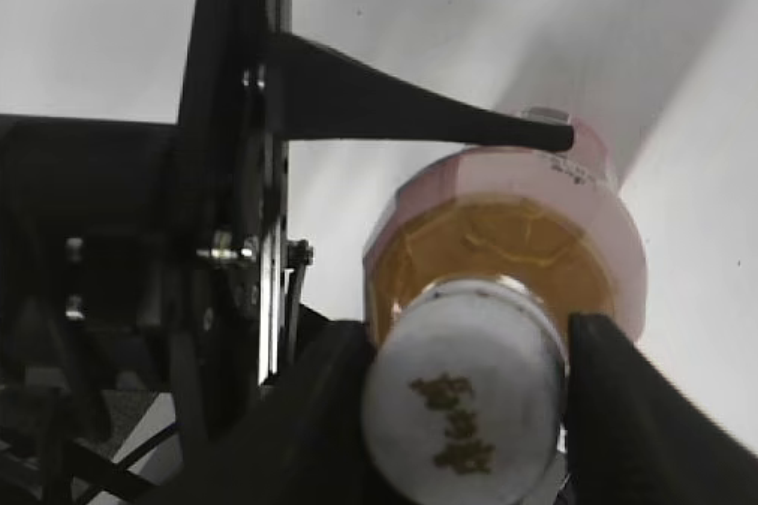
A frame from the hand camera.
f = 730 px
**Quick check: is the bottle more than 26 mm off the gripper's aim line?**
no

**The bottle stays where it is. Does the white cap located at (466, 376) need to move up or down in the image to get there?**
up

**Does a forward move of 12 mm leave the gripper's fingertips short of the bottle?**
yes

